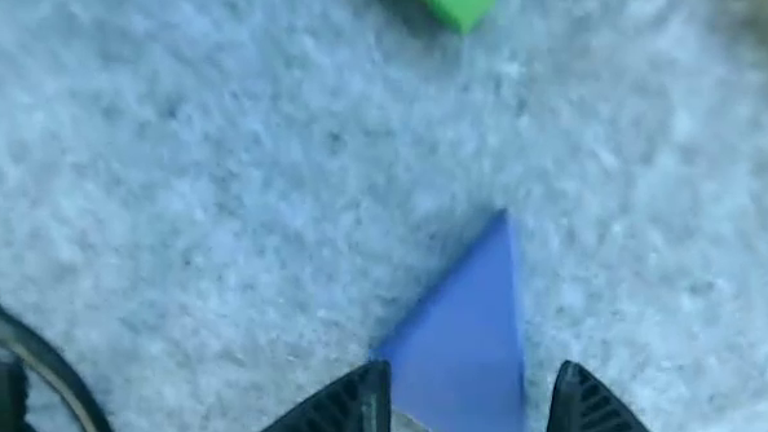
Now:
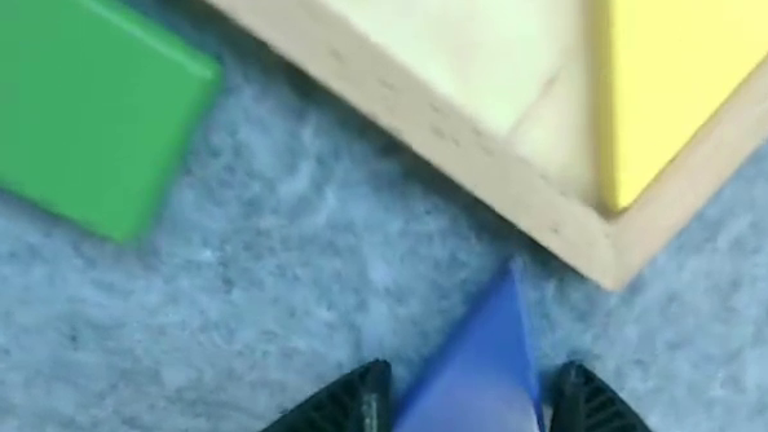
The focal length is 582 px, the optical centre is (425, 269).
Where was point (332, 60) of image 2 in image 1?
out of view
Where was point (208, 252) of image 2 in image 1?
[515, 66]
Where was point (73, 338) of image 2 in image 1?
[337, 139]
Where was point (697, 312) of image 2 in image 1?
out of view
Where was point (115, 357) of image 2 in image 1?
[372, 169]
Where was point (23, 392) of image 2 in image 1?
[259, 192]
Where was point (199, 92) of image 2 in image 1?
out of view
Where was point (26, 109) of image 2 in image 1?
out of view
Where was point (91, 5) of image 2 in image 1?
out of view
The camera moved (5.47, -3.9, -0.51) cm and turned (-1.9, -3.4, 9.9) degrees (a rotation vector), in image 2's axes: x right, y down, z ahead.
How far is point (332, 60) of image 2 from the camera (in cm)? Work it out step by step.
Same point in image 1: out of view, so can't triangulate
Estimated depth ≈ 8.5 cm
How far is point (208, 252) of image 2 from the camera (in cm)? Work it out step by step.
Same point in image 1: (515, 66)
Lens distortion: small
Without the rotation = (515, 66) rotated by (1.9, 3.4, -9.9) degrees = (513, 26)
Shift in x = 513 − 208 = 305 px
Pixels from centre = 513 − 425 = 88 px
Depth = (focal length × move right − pixels from centre × move ahead) / shift = (582 × 5.47 − 88 × (-0.51)) / 305 = (3183.54 − (-44.88)) / 305 = 3228.42 / 305 = 10.6 cm
